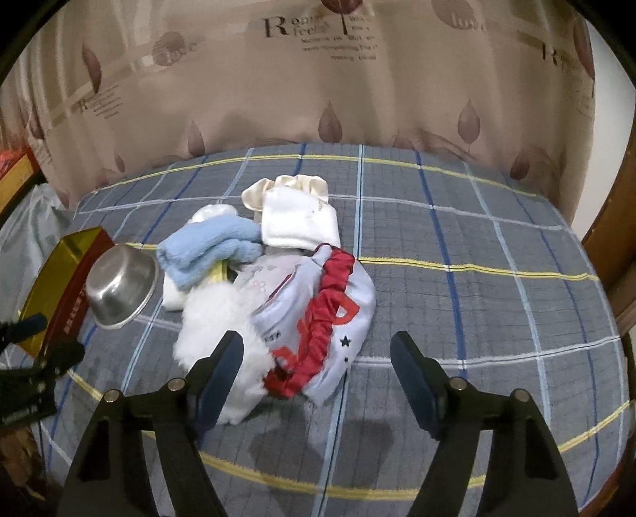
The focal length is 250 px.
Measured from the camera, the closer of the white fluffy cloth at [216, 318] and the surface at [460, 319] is the white fluffy cloth at [216, 318].
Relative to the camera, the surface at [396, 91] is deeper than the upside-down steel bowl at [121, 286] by 0.103 m.
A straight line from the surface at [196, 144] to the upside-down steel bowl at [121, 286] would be 0.356 m long.
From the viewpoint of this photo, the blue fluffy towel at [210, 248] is 0.210 m away.
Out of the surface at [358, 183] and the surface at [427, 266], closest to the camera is the surface at [427, 266].
